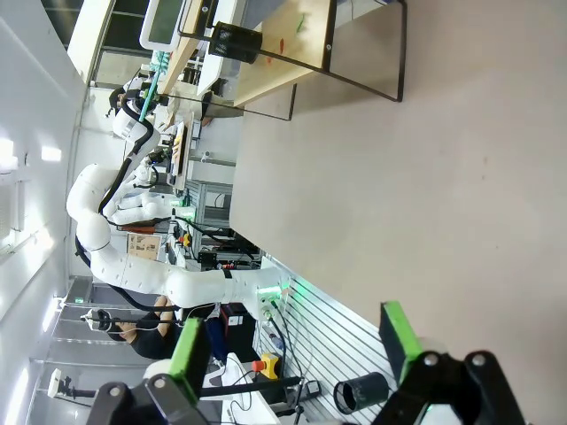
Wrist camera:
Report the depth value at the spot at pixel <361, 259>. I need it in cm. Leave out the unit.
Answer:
55.4
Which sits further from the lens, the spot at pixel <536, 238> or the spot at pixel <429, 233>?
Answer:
spot at pixel <429, 233>
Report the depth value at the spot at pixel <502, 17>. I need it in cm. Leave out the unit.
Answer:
29.6
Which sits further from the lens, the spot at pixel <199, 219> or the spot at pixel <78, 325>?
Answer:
spot at pixel <78, 325>
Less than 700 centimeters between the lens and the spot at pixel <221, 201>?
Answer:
Yes
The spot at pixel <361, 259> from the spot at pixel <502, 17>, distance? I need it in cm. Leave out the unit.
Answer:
46.3
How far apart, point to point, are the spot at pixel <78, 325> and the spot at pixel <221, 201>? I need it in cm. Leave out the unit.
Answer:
321.2
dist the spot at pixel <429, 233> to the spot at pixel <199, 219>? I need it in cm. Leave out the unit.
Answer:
213.2
